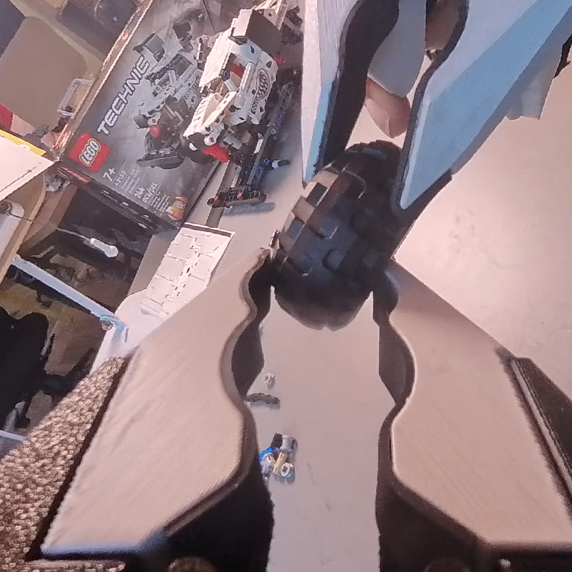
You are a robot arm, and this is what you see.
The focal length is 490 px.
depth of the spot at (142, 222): 24.8 inches
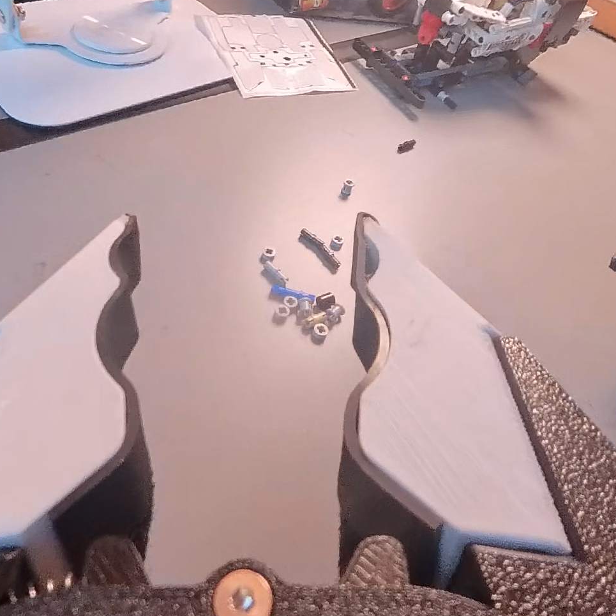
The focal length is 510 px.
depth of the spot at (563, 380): 11.3 inches
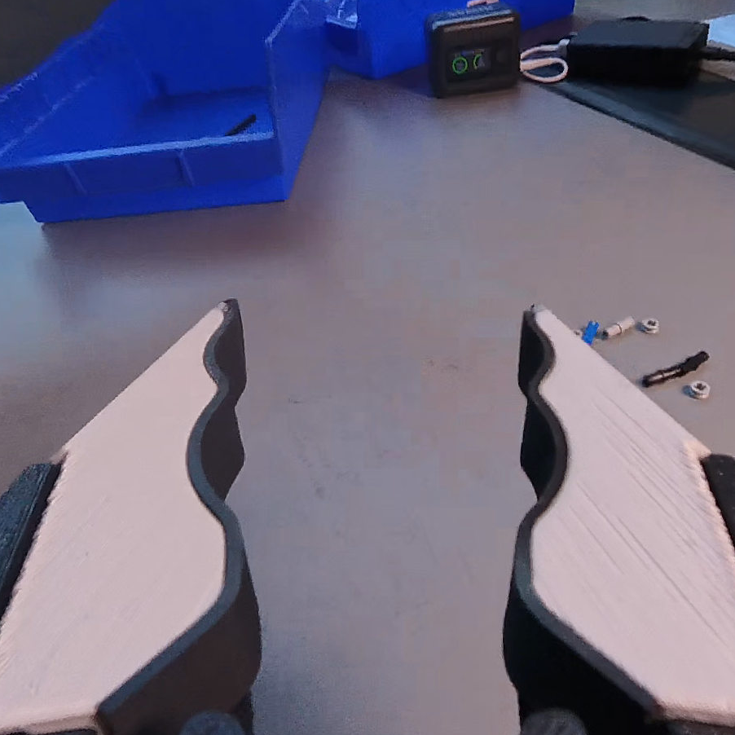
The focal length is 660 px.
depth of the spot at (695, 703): 2.4 inches
